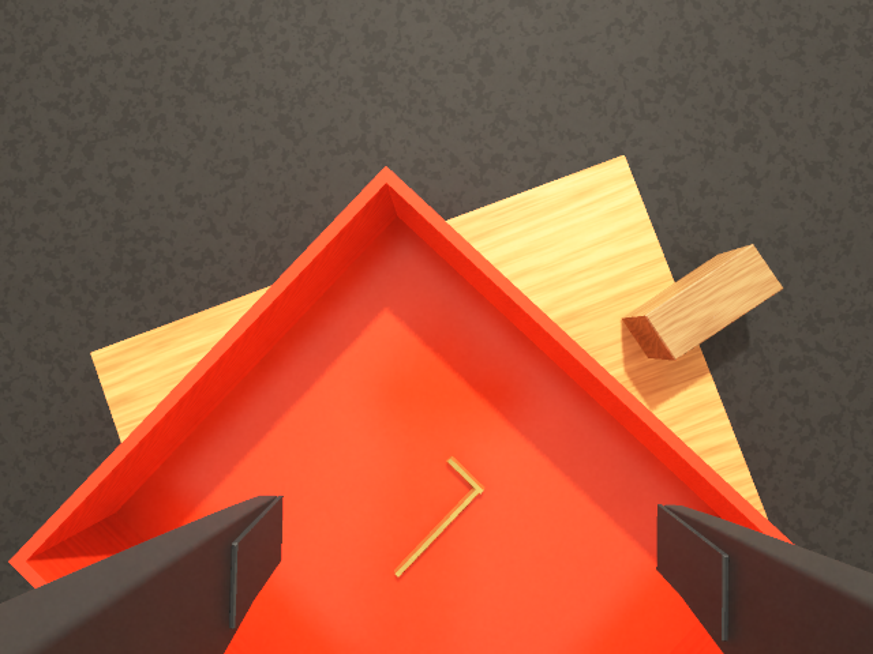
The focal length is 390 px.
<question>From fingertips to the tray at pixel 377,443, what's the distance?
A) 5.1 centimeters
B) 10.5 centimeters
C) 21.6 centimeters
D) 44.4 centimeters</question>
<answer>B)</answer>
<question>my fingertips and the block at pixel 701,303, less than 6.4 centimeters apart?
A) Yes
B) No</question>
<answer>B)</answer>
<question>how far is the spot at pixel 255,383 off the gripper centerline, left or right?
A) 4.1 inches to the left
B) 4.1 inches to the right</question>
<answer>A)</answer>
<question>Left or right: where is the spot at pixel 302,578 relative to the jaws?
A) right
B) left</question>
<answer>B)</answer>
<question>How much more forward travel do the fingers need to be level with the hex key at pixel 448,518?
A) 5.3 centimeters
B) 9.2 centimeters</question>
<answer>B)</answer>
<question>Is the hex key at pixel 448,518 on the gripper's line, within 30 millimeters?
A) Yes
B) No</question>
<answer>B)</answer>
